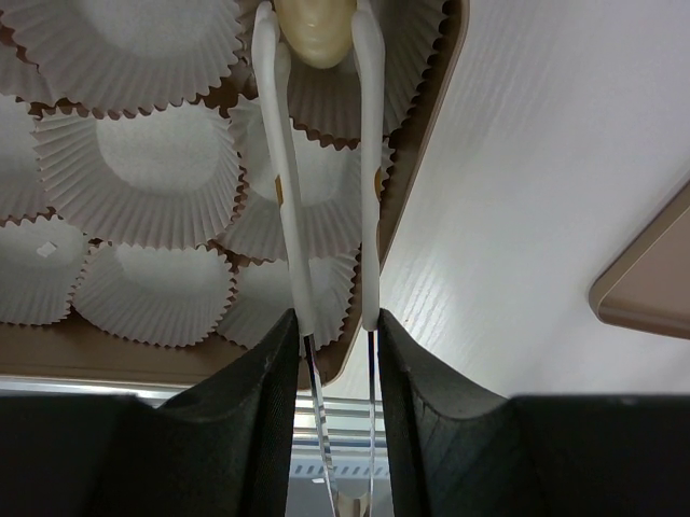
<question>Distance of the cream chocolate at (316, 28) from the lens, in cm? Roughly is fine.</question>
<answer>12 cm</answer>
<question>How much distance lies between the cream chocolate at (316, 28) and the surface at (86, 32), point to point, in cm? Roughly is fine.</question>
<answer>8 cm</answer>
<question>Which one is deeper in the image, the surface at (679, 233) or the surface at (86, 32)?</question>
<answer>the surface at (679, 233)</answer>
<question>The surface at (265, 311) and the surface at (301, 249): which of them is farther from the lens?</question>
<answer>the surface at (265, 311)</answer>
